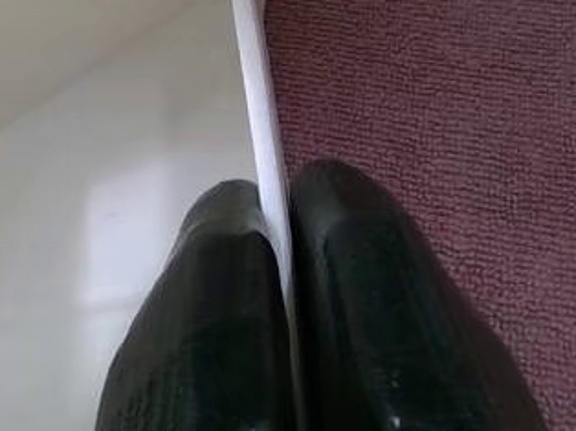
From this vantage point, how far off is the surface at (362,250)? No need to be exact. 7 centimeters
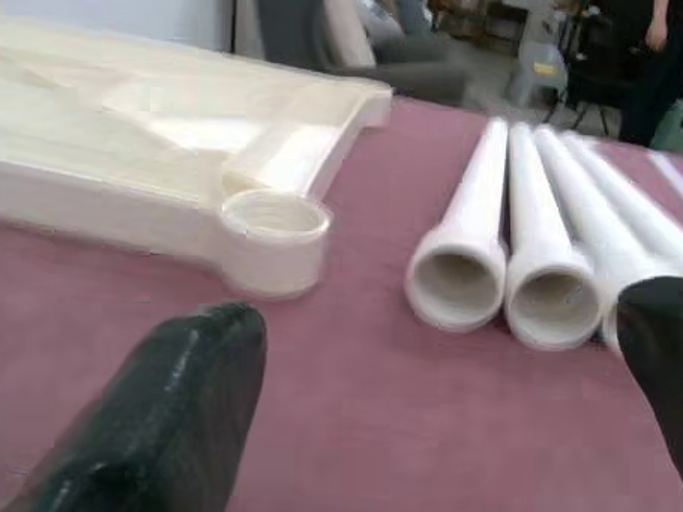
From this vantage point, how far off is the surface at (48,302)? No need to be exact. 31 centimeters
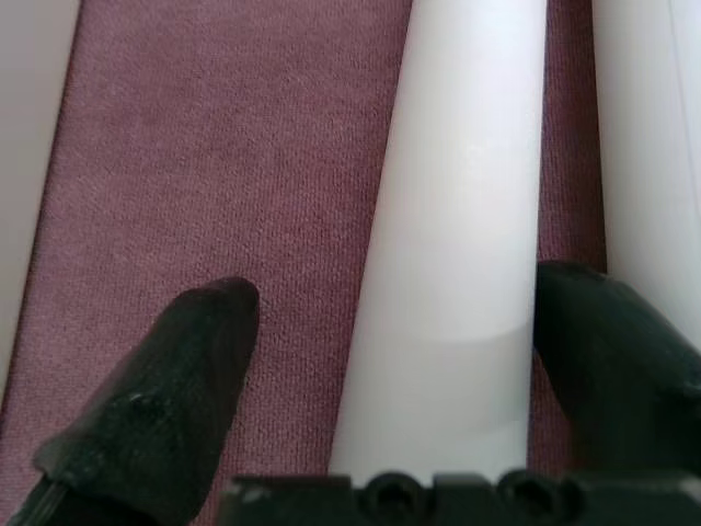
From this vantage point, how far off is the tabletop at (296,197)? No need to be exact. 12 centimeters
